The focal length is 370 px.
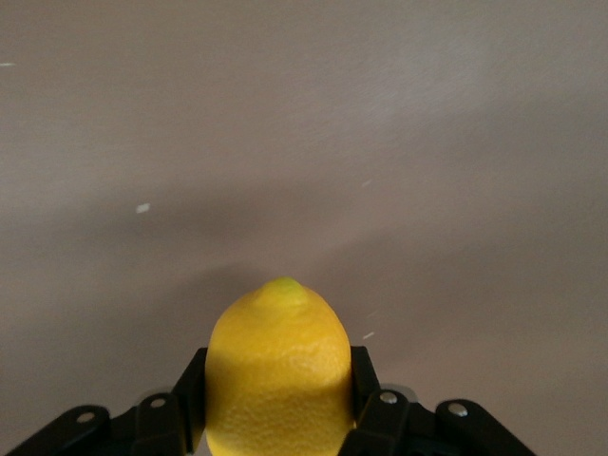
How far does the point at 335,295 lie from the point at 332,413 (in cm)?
10.5

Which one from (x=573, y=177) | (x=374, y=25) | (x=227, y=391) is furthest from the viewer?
(x=573, y=177)

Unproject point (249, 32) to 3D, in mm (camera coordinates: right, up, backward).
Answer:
(-30, 104, -194)

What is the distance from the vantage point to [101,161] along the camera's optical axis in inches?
7.98

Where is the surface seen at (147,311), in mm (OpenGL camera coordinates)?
(-96, -49, -221)

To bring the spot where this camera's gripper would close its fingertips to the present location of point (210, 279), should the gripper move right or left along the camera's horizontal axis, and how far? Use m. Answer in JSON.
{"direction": "left", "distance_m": 0.047}

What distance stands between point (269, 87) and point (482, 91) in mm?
120

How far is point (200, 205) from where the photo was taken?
0.691 feet

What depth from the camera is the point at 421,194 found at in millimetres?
216

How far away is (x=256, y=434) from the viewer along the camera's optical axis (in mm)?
119

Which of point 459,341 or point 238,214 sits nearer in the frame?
point 238,214

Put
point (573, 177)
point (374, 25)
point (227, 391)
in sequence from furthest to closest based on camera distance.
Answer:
point (573, 177)
point (374, 25)
point (227, 391)

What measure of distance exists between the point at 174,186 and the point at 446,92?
0.163 metres

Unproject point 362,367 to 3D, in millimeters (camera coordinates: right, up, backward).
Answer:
(21, -51, -137)

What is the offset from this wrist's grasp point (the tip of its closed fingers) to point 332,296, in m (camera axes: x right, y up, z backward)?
(0.027, 0.018, -0.062)

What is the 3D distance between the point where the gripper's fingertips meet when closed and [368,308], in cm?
8.2

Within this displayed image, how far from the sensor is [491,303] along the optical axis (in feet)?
0.764

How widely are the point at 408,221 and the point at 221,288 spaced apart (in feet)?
0.390

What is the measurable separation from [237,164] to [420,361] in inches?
6.66

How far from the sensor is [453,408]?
105 mm

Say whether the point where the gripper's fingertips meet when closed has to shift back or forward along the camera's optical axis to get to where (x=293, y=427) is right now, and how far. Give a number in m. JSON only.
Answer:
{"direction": "back", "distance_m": 0.045}

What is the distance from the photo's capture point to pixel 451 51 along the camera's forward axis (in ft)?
0.660

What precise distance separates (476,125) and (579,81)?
6.3 centimetres

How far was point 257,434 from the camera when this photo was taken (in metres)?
0.119

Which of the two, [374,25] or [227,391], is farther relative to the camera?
[374,25]

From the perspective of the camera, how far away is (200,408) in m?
0.132
